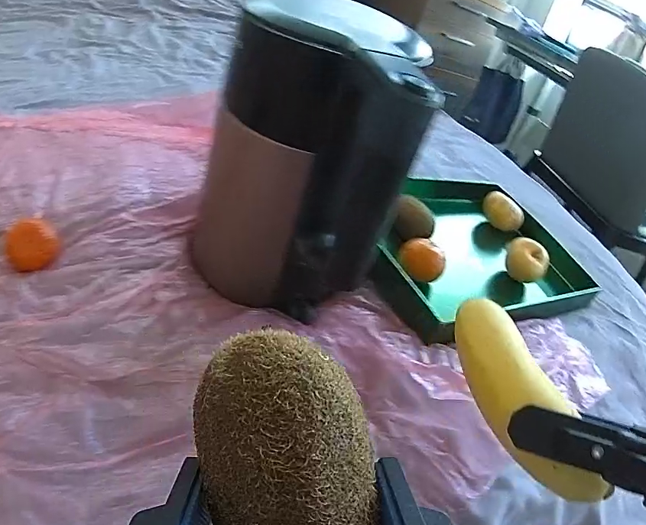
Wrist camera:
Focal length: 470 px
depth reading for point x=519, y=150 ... 203.9 centimetres
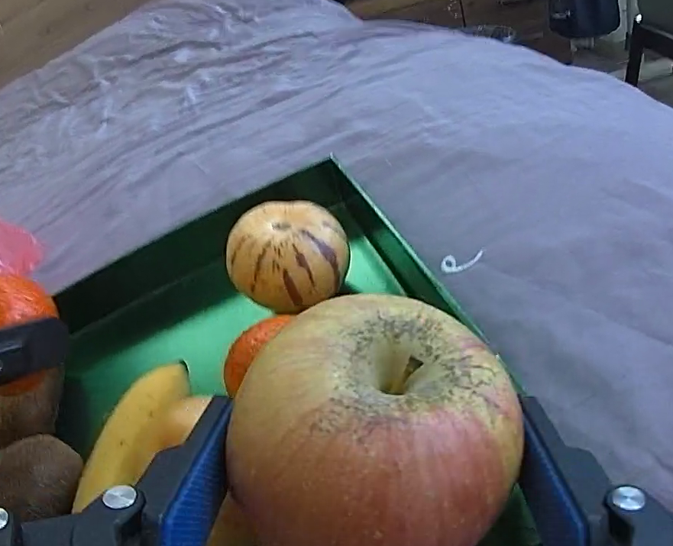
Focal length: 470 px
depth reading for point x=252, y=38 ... 83.3 centimetres
